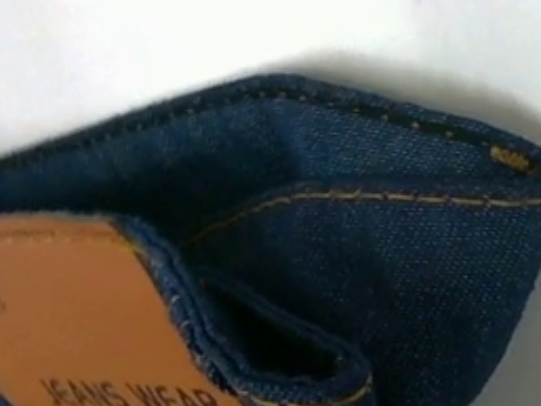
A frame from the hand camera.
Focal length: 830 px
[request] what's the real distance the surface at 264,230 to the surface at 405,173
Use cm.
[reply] 2.7 cm.
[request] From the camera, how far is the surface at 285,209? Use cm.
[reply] 13.7 cm.
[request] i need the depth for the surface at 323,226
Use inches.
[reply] 5.2 in.
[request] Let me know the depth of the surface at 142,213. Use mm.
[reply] 168 mm.
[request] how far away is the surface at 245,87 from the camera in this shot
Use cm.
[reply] 14.3 cm.
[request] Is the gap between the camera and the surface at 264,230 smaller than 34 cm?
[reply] Yes.
